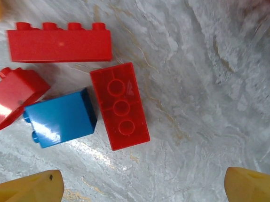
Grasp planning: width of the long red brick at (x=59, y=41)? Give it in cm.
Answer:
2.1 cm
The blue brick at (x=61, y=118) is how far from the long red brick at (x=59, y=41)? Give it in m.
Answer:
0.051 m
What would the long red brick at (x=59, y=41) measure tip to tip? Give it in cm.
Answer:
6.3 cm
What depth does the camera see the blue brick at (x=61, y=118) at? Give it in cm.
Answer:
12.6 cm
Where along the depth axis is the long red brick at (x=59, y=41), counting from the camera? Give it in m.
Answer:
0.117 m
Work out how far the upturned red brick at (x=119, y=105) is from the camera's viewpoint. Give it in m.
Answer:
0.142 m
